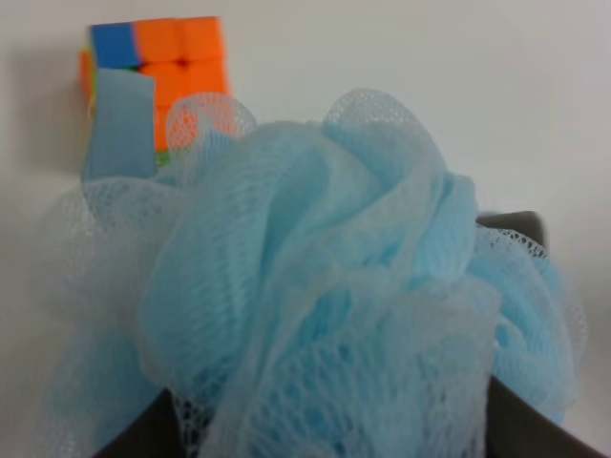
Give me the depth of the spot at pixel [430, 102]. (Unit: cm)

36.3 cm

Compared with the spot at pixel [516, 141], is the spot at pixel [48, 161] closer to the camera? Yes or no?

yes

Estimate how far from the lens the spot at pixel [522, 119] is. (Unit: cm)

39.1 cm

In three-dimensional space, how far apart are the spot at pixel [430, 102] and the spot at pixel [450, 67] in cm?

2.8 cm

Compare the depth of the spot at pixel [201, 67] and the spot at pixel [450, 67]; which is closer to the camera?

the spot at pixel [201, 67]

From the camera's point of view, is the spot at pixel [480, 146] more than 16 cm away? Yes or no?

yes

